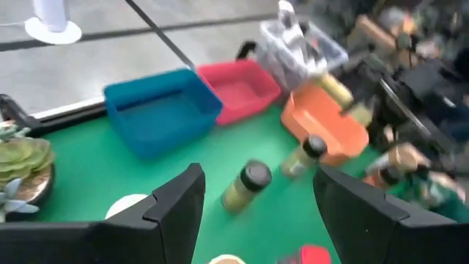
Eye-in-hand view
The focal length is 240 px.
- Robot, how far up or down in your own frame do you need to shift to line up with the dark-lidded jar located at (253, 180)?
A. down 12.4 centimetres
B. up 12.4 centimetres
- A.
